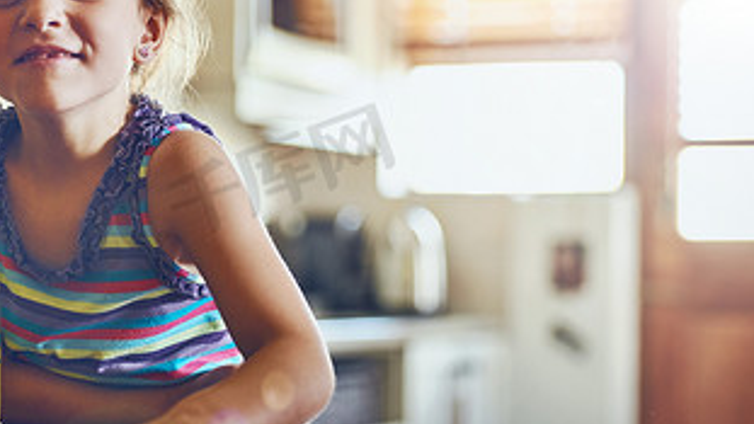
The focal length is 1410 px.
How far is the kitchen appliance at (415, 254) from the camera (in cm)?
442.6
